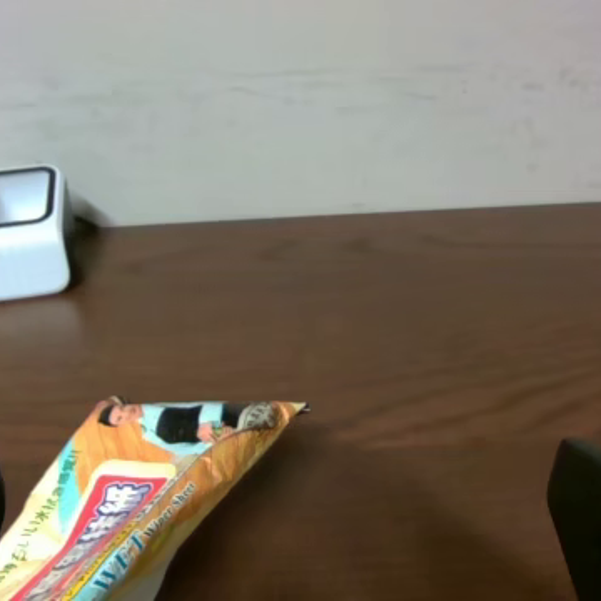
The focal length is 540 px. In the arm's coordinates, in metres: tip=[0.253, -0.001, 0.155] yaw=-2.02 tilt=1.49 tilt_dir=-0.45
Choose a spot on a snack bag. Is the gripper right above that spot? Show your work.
Snack bag: at (151, 461)
Going straight down, the gripper lands: below the picture
Gap right in the picture ≈ -0.063 m
Gap up in the picture ≈ 0.116 m
Picture right, in the arm's axes = (cos(yaw), sin(yaw)) = (cos(-2.02), sin(-2.02)) = (-0.434, -0.901)
Picture up, in the arm's axes = (-sin(yaw), cos(yaw)) = (0.901, -0.434)
Move = gap right * picture right + gap up * picture up = -0.063 * (-0.434, -0.901) + 0.116 * (0.901, -0.434) = (0.132, 0.006) m
Target = tip + move = (0.253, -0.001) + (0.132, 0.006) = (0.385, 0.005) m
Length of the move = sqrt(0.132^2 + 0.006^2) = 0.132 m
Lined up (within 0.02 m)? 0.132 >= 0.02, so no
